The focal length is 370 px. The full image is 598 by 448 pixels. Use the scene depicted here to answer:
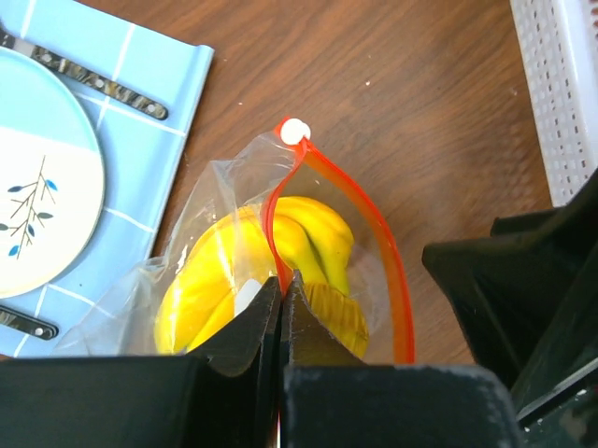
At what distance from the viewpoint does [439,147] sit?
30.0 centimetres

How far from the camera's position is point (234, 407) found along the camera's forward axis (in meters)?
0.05

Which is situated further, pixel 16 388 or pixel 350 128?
pixel 350 128

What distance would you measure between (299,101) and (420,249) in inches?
6.30

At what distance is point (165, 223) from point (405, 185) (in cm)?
20.5

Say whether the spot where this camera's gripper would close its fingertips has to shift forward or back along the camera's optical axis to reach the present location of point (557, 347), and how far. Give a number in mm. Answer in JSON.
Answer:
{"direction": "back", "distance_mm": 47}

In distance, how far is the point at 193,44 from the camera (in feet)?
0.97

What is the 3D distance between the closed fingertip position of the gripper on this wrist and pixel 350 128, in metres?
0.19

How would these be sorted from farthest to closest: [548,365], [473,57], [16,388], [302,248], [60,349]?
[60,349]
[473,57]
[302,248]
[548,365]
[16,388]

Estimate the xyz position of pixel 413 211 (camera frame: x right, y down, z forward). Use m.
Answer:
(0.091, -0.013, 0.304)

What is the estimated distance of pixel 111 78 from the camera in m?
0.30

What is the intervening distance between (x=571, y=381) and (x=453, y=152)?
0.22 m

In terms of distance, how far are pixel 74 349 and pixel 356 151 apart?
297mm

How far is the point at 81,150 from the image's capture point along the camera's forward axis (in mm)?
297

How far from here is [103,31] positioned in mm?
296

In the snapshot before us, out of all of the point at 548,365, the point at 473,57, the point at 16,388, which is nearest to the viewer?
the point at 16,388

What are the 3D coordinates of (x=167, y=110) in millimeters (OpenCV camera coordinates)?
(-113, -96, 298)

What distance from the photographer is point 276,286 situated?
0.13m

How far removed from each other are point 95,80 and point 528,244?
1.054ft

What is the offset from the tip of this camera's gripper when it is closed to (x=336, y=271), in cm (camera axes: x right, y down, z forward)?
(2.7, 0.2, 6.7)

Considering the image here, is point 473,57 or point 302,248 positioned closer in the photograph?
point 302,248

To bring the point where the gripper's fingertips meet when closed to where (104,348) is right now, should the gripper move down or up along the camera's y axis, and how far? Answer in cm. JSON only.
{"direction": "down", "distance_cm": 7.9}

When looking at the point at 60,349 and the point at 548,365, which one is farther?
the point at 60,349

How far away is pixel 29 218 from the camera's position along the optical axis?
0.992 feet

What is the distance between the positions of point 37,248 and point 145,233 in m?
0.09

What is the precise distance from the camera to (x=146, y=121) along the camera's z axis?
11.80 inches

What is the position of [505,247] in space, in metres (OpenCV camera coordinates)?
(0.070, 0.007, 0.127)
